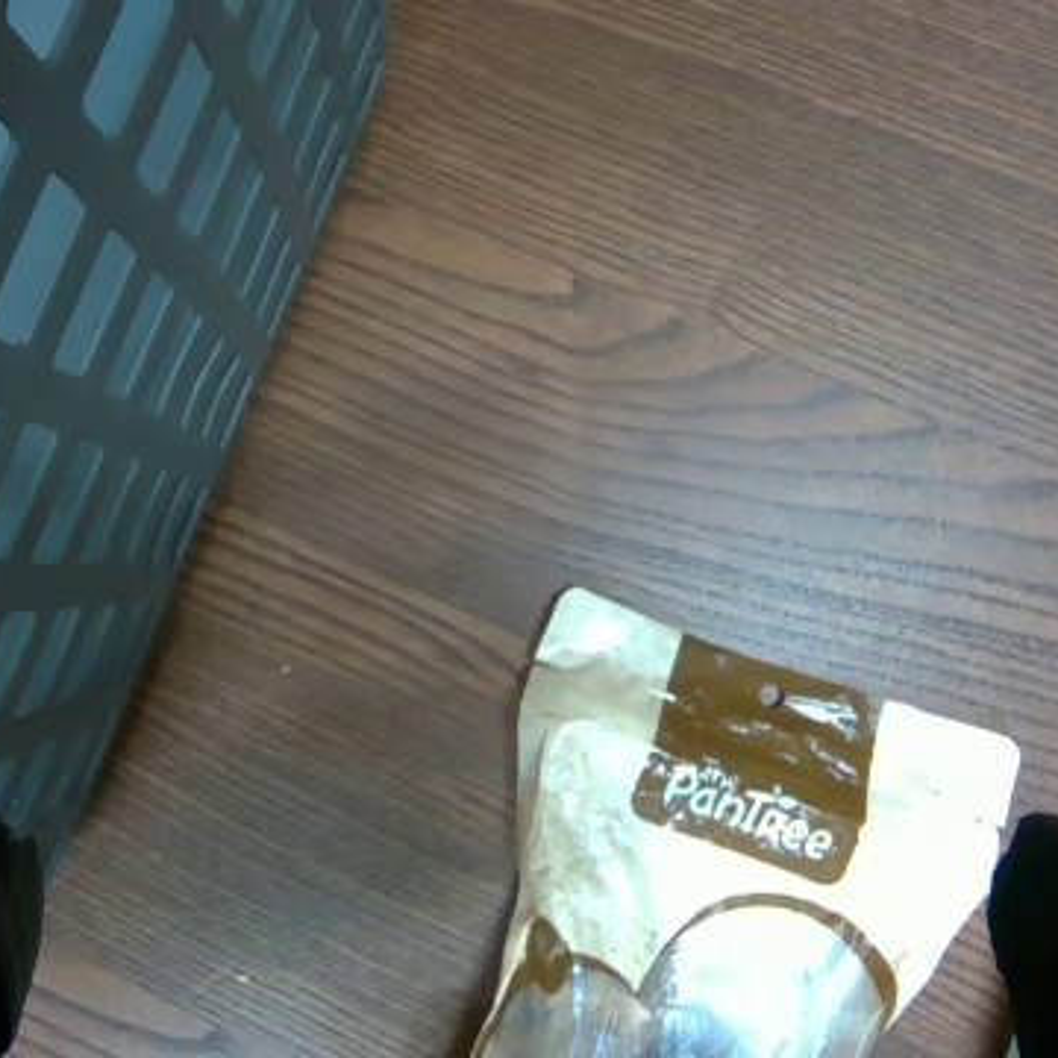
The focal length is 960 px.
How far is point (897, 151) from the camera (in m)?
0.332
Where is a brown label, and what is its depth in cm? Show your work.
Position in the image: (756, 774)
Opposite edges: (660, 729), (864, 794)
Span in pixels = √((864 − 660)² + (794 − 729)²) = 214 px
True span ≈ 6.8 cm
Depth = focal length × true span ÷ span in pixels = 960 × 6.8 ÷ 214 = 30.5 cm
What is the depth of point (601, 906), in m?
0.293
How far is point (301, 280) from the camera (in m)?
0.337
